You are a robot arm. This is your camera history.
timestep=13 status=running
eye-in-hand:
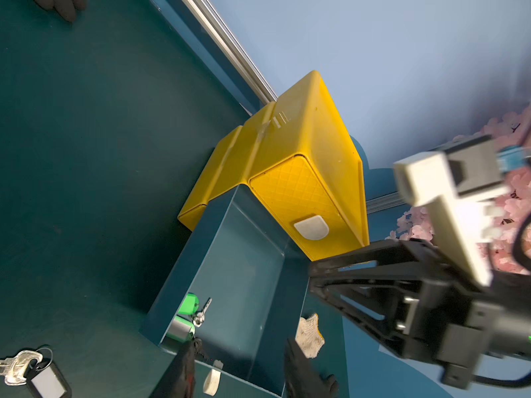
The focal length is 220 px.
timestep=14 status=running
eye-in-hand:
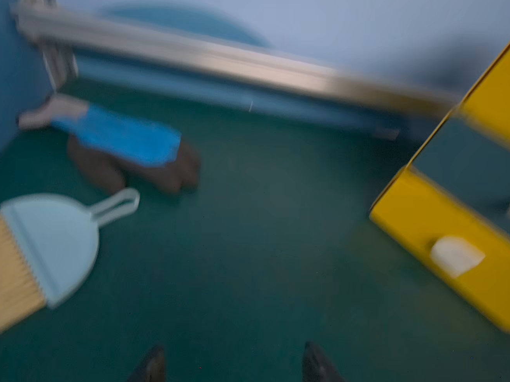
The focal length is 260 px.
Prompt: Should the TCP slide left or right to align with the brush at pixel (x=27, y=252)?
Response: Left, as far as I can tell.

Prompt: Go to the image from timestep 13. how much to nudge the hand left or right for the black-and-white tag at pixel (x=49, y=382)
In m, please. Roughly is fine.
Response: About 0.18 meters left.

